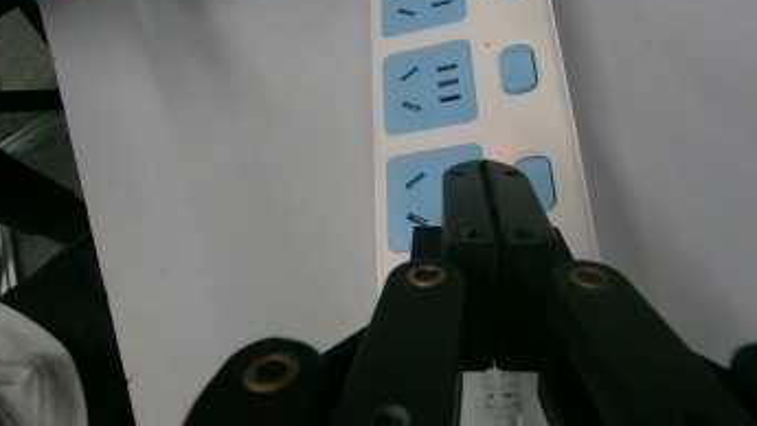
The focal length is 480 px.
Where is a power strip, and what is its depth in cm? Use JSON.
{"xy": [472, 102], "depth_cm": 16.7}
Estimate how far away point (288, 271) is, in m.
0.199
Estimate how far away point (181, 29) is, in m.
0.268
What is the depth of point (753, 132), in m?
0.166
